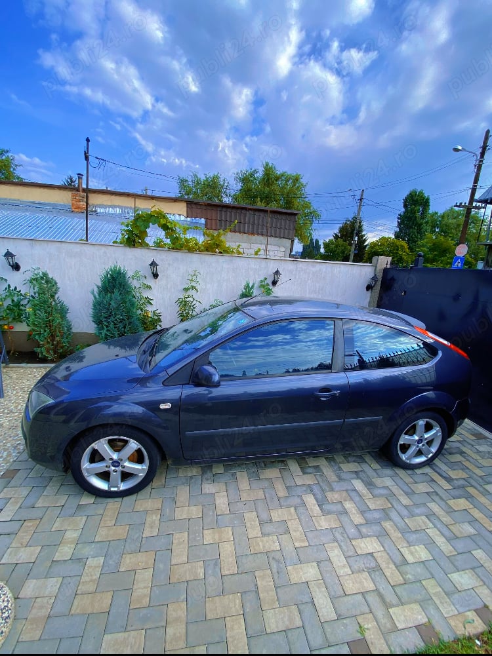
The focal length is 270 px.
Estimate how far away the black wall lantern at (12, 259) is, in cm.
469.1
